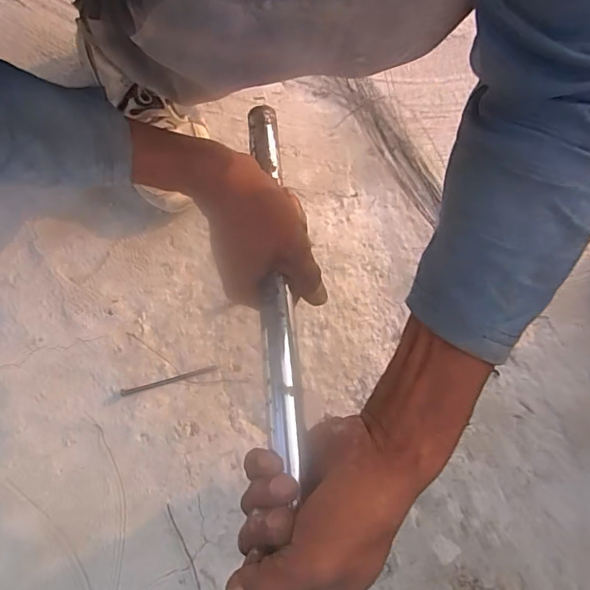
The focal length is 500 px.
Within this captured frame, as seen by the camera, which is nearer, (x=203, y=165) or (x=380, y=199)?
(x=203, y=165)

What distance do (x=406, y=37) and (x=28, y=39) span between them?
556 millimetres

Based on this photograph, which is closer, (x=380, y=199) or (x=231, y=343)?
(x=231, y=343)

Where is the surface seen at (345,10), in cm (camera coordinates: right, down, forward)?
(2.3, -13.5, 23.5)

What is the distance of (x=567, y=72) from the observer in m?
0.241

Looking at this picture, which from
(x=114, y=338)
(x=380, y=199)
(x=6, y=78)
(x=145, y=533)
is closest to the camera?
(x=6, y=78)

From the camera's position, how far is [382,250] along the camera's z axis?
1.876 feet

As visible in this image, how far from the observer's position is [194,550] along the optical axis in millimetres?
465

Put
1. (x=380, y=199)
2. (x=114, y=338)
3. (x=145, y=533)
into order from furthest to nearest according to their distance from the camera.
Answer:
(x=380, y=199) → (x=114, y=338) → (x=145, y=533)

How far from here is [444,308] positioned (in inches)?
11.56

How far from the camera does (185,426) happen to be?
1.609 ft

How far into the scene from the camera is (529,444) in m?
0.545

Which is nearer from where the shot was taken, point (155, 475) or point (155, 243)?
point (155, 475)

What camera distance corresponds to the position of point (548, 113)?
0.864ft

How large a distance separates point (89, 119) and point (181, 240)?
0.243 meters

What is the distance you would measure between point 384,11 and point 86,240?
0.406 m

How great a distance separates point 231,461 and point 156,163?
30.3cm

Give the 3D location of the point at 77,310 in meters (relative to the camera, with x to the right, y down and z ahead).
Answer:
(-0.234, 0.017, 0.509)

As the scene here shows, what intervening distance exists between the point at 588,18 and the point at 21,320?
20.36 inches

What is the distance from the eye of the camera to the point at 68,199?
1.719 feet

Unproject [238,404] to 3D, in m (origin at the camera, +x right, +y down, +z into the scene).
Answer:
(-0.061, 0.112, 0.507)

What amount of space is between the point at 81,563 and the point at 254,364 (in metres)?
0.245

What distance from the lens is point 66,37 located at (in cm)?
59.0
